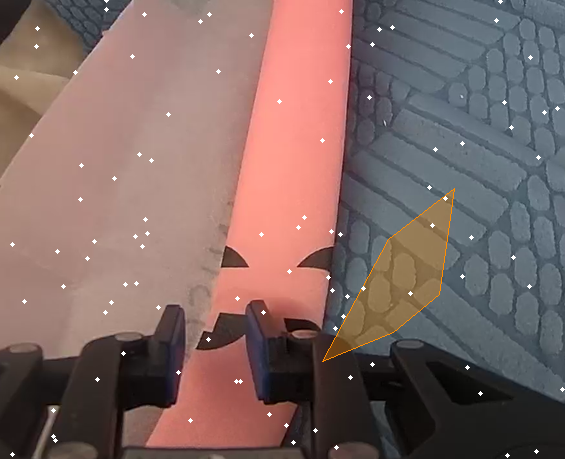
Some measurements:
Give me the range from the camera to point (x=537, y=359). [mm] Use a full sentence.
The picture puts point (x=537, y=359) at a depth of 129 millimeters.
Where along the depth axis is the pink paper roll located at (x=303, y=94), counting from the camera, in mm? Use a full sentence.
Seen from the camera, the pink paper roll located at (x=303, y=94) lies at a depth of 180 millimeters.
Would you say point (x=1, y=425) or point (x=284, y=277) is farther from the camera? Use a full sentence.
Of the two, point (x=1, y=425) and point (x=284, y=277), the farther is point (x=284, y=277).
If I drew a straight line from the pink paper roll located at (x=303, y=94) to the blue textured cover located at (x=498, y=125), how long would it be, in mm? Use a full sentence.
From the pink paper roll located at (x=303, y=94) to the blue textured cover located at (x=498, y=125) it is 77 millimeters.
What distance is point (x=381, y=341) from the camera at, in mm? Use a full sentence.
By my estimate, point (x=381, y=341) is 155 millimeters from the camera.
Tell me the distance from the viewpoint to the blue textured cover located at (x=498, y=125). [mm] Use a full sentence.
The camera is separated from the blue textured cover located at (x=498, y=125) by 169 millimeters.
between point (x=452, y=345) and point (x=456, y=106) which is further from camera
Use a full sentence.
Of the two, point (x=452, y=345) and point (x=456, y=106), the farther is point (x=456, y=106).
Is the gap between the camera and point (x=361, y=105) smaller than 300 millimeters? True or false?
true
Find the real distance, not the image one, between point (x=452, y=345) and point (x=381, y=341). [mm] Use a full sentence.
Point (x=381, y=341) lies at a distance from point (x=452, y=345) of about 24 millimeters.
